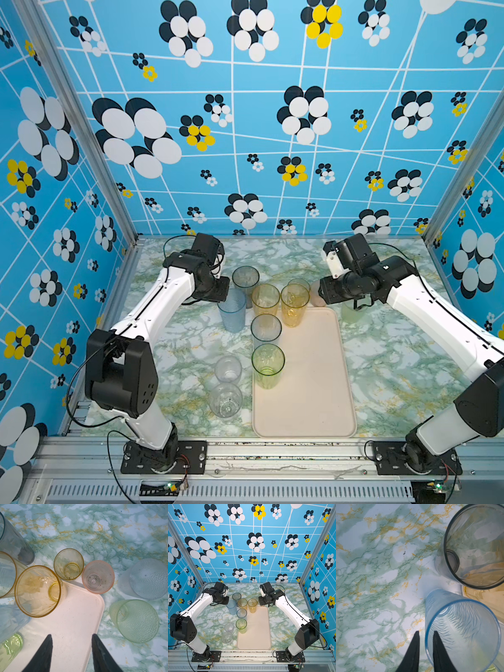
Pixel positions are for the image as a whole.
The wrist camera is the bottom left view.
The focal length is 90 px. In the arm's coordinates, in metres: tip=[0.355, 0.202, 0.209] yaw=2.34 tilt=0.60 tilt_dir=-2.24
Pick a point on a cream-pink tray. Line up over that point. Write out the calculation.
Cream-pink tray: at (68, 620)
Going straight down, the gripper lands at: (76, 611)
Gap right in the image ≈ -0.026 m
Gap up in the image ≈ -0.026 m
Image right, in the arm's axes = (cos(yaw), sin(yaw)) = (cos(2.34), sin(2.34)) = (-0.696, 0.718)
Image up, in the arm's axes = (-sin(yaw), cos(yaw)) = (-0.718, -0.696)
Move = gap right × image right + gap up × image up = -0.026 × (-0.696, 0.718) + (-0.026) × (-0.718, -0.696) = (0.037, -0.001) m
Target = tip + move = (0.355, 0.202) + (0.037, -0.001) = (0.392, 0.201) m
Length of the move = √(0.037² + (-0.001)²) = 0.037 m
Lined up already (within 0.02 m)? 0.037 ≥ 0.02, so no
